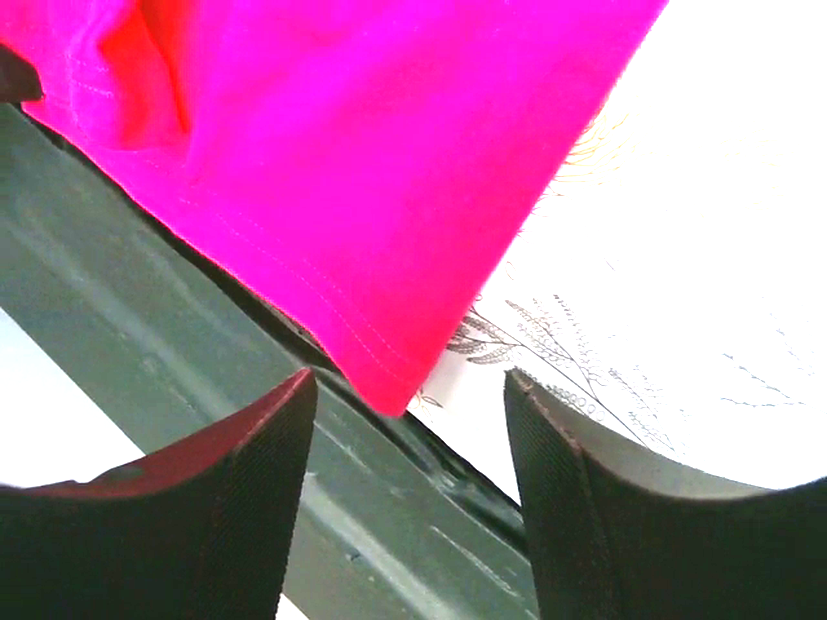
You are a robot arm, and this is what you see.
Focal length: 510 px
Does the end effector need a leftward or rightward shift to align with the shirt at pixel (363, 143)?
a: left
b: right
a: left
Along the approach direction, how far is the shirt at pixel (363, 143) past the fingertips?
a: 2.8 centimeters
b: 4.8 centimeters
b: 4.8 centimeters
